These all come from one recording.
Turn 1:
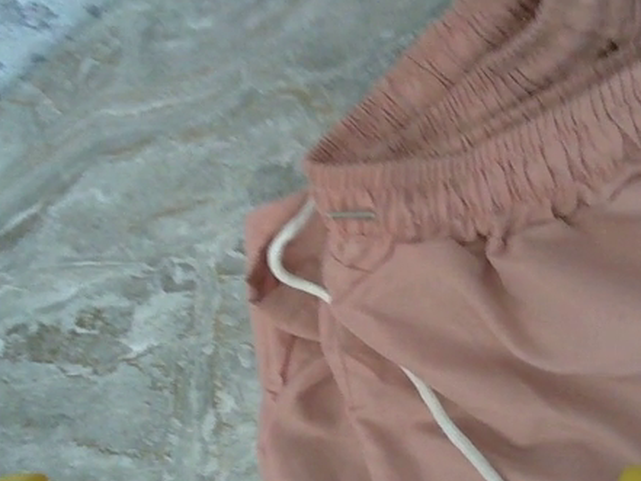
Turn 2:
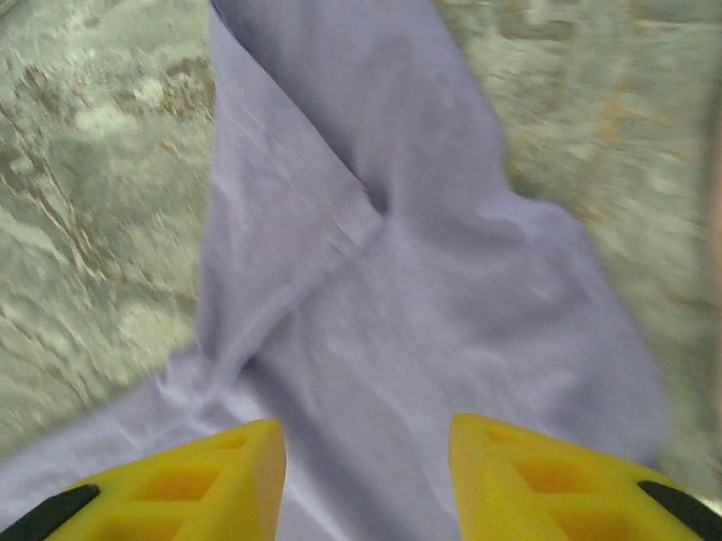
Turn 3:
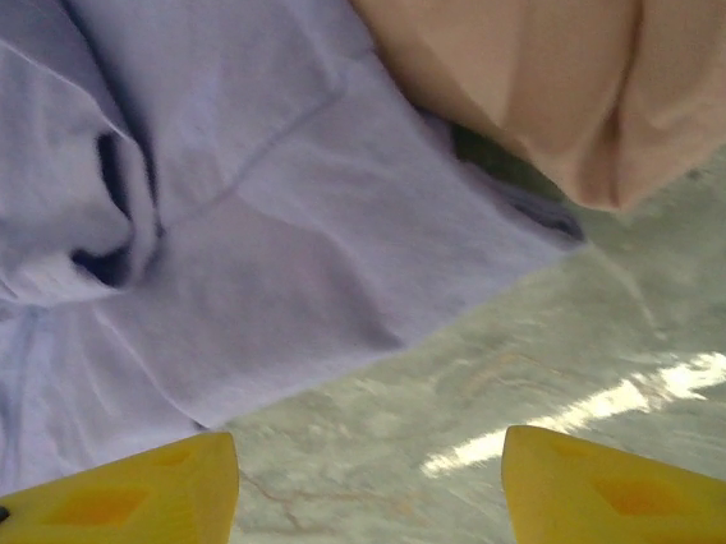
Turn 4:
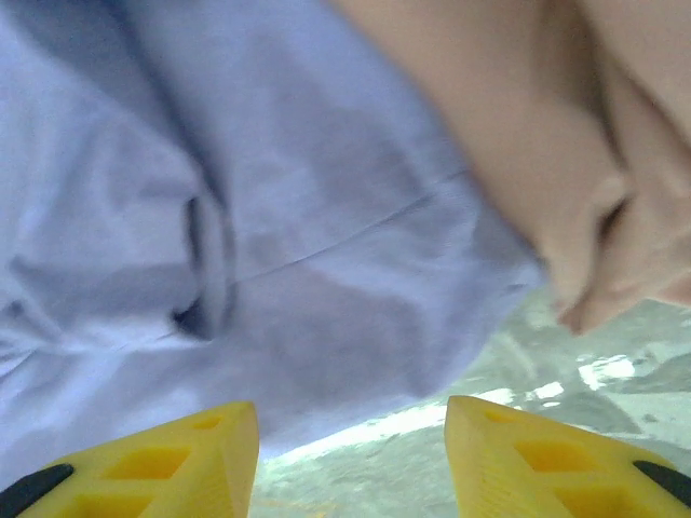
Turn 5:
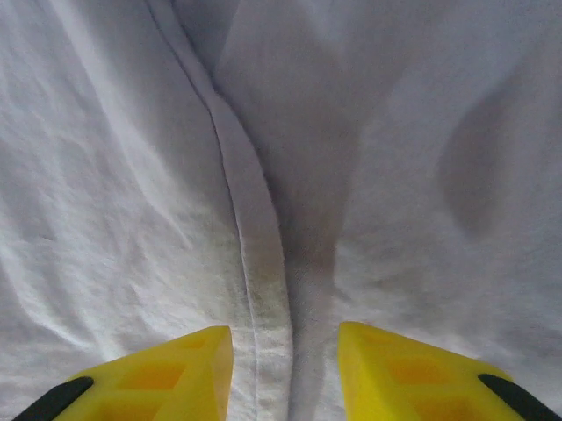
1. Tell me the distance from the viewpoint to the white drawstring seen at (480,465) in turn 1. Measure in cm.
20.3 cm
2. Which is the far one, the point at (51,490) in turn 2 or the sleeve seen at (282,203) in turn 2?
the point at (51,490) in turn 2
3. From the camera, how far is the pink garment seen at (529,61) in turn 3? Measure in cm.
8.2 cm
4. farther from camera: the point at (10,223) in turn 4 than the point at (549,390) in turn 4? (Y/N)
Y
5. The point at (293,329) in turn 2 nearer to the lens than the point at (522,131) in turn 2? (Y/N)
N
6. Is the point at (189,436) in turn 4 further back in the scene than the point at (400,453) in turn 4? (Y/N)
N
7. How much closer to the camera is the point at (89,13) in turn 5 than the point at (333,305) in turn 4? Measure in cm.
5.3 cm
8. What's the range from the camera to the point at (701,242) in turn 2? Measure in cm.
14.1 cm
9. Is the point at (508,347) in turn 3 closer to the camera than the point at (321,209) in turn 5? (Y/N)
N
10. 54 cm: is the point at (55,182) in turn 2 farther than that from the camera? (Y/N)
N
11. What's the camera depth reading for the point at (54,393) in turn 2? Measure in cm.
24.8 cm
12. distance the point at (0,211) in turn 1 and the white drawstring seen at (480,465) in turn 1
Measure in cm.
38.9 cm
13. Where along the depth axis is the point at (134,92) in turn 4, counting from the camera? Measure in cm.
14.2 cm
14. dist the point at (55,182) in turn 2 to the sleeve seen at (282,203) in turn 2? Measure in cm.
13.4 cm
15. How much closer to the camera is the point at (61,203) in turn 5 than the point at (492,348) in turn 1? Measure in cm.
9.1 cm
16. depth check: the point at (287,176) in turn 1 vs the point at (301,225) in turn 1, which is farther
the point at (287,176) in turn 1
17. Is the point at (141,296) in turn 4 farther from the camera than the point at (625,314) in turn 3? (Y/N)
Y
